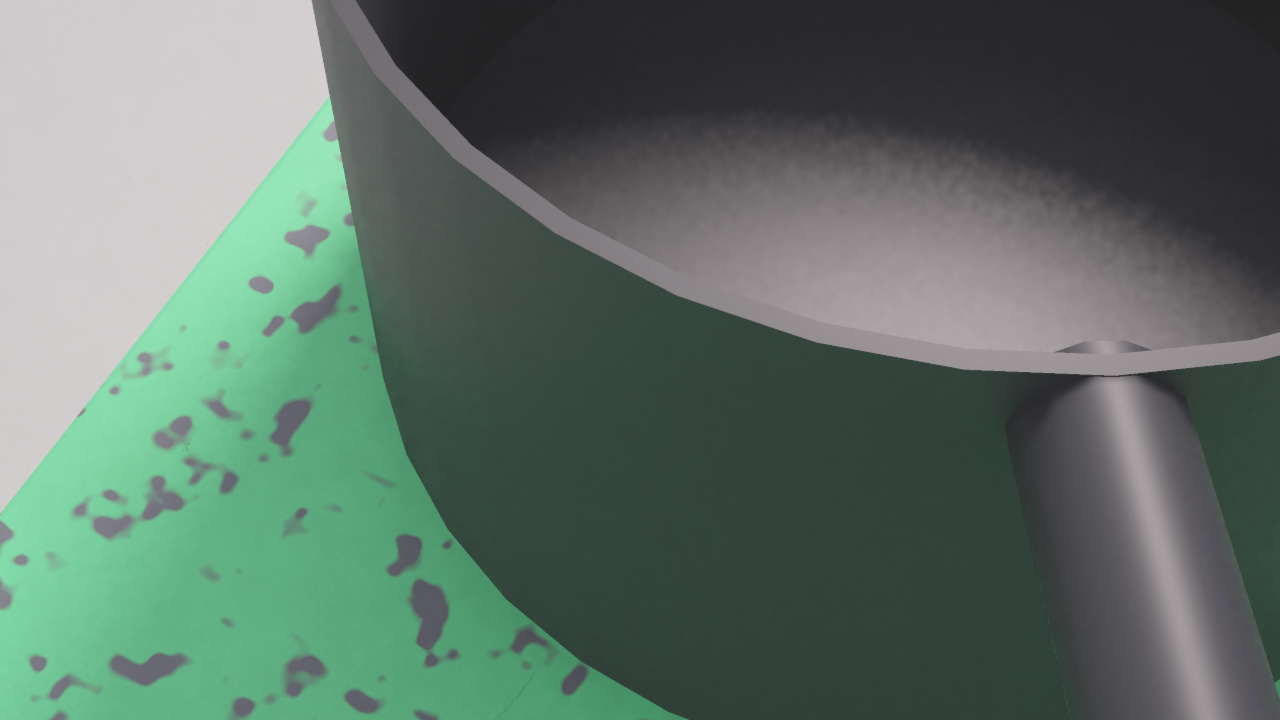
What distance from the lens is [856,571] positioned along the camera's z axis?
0.31m

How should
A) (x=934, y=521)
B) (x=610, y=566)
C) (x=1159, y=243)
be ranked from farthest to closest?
1. (x=1159, y=243)
2. (x=610, y=566)
3. (x=934, y=521)

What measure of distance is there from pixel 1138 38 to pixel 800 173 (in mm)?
76

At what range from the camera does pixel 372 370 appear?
15.83 inches

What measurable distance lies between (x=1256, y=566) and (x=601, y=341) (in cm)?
10.0

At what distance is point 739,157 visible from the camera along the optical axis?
1.398 feet

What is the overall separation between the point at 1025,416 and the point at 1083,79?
0.19 meters

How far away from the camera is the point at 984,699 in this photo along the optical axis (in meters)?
0.34

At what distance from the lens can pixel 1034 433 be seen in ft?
0.86

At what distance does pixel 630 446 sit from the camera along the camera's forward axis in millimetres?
304

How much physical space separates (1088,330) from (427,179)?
6.11 inches

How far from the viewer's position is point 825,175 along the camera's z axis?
16.69 inches

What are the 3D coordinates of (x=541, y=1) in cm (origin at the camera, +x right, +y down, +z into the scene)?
(-1.9, -7.0, 44.5)

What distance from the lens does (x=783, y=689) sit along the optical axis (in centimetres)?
34.2

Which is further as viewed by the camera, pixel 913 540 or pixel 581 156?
pixel 581 156

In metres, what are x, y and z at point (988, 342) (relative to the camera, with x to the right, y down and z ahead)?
(0.062, -0.003, 0.402)

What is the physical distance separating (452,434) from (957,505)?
9.2 cm

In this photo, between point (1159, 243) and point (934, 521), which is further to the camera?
point (1159, 243)

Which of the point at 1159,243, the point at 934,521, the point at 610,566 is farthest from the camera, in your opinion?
the point at 1159,243

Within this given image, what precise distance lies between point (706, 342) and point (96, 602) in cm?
14.6

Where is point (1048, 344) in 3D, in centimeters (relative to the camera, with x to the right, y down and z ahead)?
(7.2, -0.3, 40.2)

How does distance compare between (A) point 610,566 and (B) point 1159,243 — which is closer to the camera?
(A) point 610,566

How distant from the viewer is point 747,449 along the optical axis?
0.952 ft
